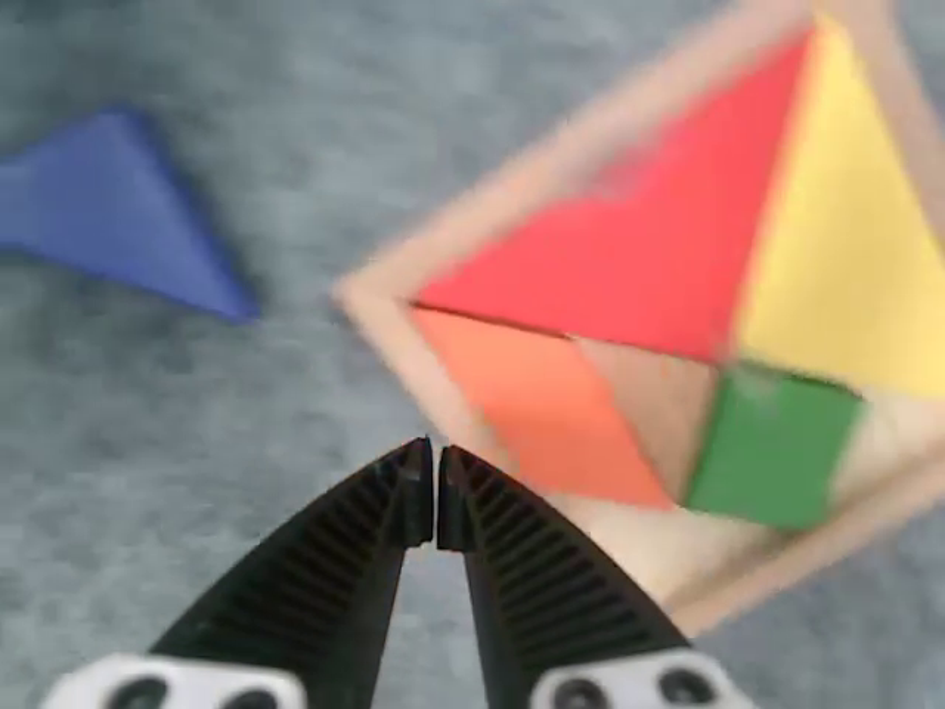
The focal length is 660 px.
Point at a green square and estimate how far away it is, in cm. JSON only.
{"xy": [768, 445], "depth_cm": 15.7}
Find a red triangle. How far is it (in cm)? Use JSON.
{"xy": [635, 238], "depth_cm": 14.1}
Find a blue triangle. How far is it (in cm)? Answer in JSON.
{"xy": [120, 214], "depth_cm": 13.3}
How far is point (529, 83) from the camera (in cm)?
14.0
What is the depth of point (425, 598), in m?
0.172
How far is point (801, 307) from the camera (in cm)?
14.8
